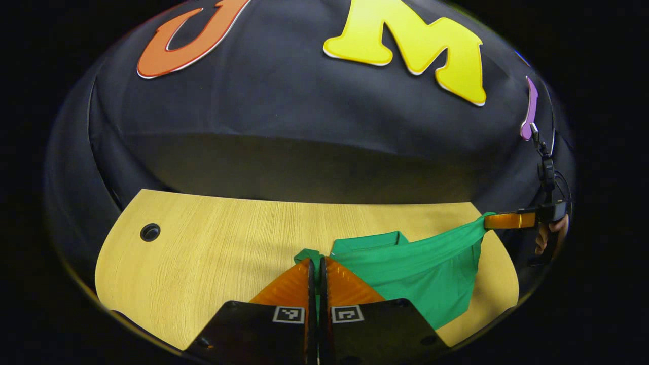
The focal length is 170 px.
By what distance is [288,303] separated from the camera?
0.207 ft

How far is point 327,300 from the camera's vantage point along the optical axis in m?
0.07

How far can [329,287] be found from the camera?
0.08m

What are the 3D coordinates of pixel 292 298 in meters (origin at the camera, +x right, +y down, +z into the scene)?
(-0.017, 0.073, 0.069)

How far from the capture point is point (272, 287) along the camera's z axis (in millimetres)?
79

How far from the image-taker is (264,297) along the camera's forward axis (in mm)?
67

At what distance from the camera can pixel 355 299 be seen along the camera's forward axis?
69mm

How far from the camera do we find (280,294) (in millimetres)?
71

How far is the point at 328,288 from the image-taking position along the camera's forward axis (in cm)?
8.2

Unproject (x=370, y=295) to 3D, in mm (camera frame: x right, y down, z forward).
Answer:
(28, 74, 71)

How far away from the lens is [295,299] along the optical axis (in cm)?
6.8
